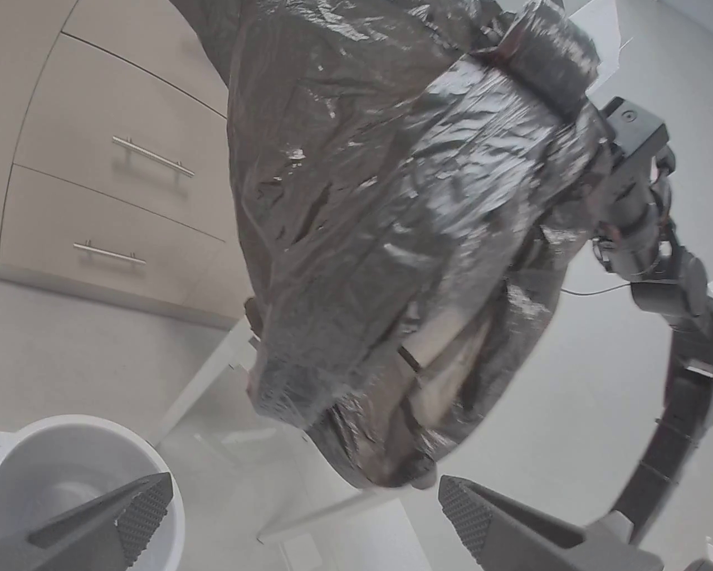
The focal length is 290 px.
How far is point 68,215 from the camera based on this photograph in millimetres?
365

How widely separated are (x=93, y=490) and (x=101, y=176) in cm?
55.2

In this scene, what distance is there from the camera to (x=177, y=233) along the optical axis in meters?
0.530

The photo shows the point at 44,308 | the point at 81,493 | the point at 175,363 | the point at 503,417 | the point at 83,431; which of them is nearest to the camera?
the point at 83,431

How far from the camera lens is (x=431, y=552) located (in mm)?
797

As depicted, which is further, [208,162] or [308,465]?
[308,465]

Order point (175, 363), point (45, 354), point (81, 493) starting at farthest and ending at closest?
1. point (175, 363)
2. point (45, 354)
3. point (81, 493)

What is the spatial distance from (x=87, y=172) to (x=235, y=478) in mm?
718

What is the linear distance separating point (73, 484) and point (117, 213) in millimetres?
506

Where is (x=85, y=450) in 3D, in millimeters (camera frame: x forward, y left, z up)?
(228, 350, -205)

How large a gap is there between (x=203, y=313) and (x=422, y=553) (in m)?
1.186

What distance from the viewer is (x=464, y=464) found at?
2.944 feet

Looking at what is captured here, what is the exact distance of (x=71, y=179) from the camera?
1.099 feet

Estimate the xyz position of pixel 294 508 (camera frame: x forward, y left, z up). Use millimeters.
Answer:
(601, 142, -580)

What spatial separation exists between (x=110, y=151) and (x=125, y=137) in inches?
1.40

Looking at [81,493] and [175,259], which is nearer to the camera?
[81,493]

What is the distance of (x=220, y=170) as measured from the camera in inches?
19.46

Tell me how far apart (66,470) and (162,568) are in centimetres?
24.6

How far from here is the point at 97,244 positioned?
1.425 ft

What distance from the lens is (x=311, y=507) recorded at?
2.105 feet

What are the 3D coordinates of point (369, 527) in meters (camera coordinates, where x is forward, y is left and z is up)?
(0.737, -0.077, -0.769)

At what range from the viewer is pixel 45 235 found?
351 mm

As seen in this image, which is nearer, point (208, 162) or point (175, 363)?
point (208, 162)
